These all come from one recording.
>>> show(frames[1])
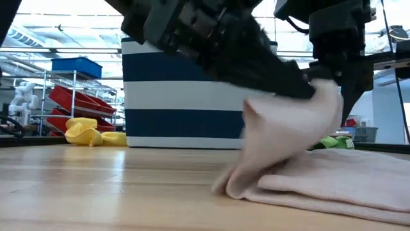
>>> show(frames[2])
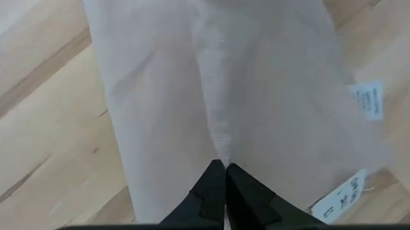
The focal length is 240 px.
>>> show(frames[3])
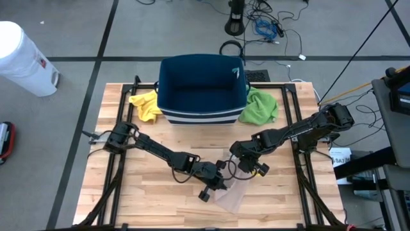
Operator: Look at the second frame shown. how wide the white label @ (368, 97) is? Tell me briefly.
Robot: The white label @ (368, 97) measures 1.7 cm across.
